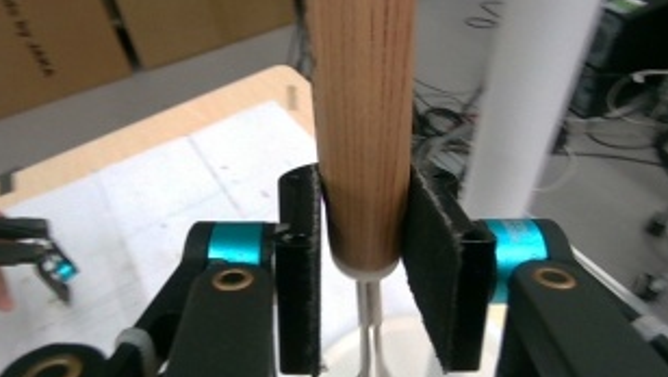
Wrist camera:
Which is the closer of the two, the point at 471,317 or the point at 170,200?
Going with the point at 471,317.
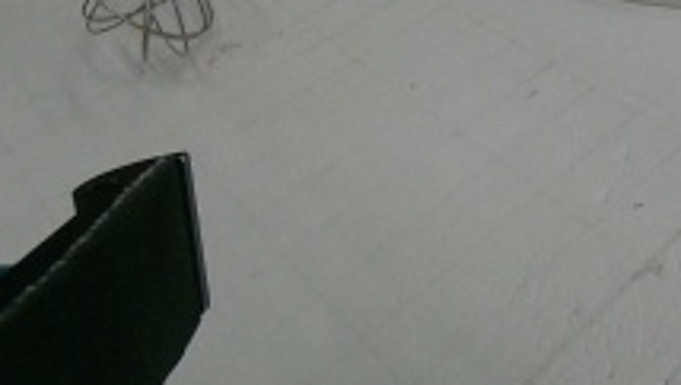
Which is the closer of the two, the point at 198,87 or the point at 393,348?
Going with the point at 393,348.
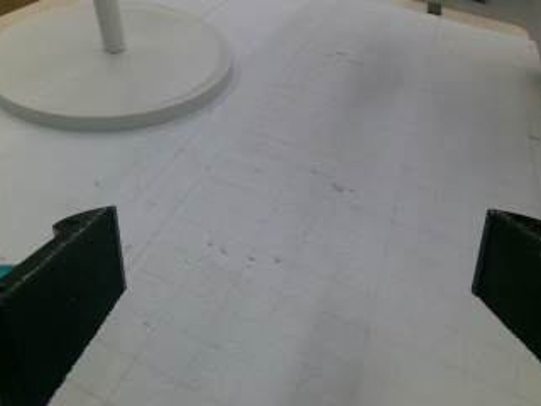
Which is the closer of the two, the point at 247,197 or the point at 293,66?
Going with the point at 247,197.
